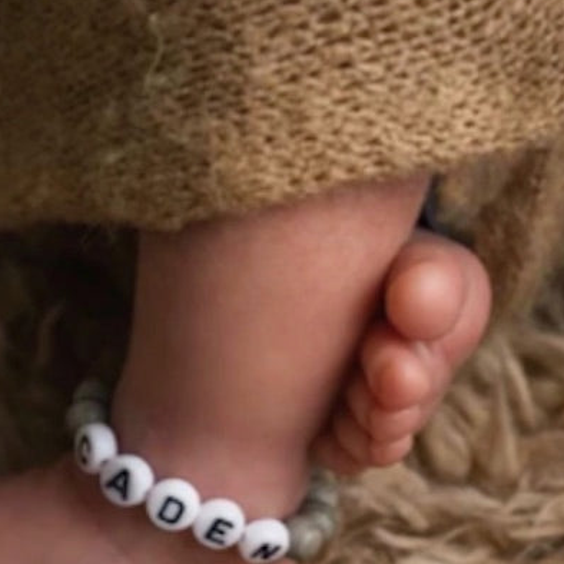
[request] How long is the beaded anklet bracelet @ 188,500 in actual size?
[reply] 3.8 cm
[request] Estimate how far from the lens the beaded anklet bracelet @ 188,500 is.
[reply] 40.1 cm
